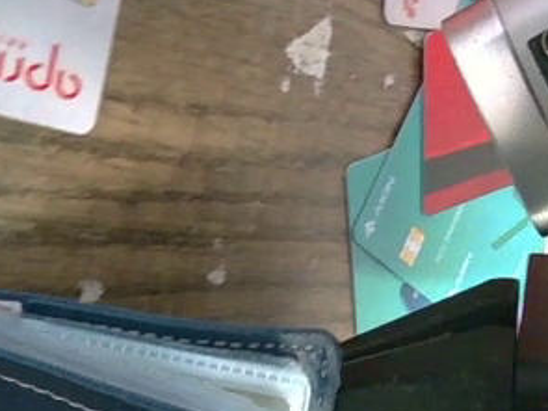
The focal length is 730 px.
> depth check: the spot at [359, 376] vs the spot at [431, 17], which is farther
spot at [431, 17]
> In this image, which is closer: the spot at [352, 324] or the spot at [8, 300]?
spot at [8, 300]
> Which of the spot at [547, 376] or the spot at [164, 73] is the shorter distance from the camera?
spot at [547, 376]
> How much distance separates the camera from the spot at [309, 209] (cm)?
19.0
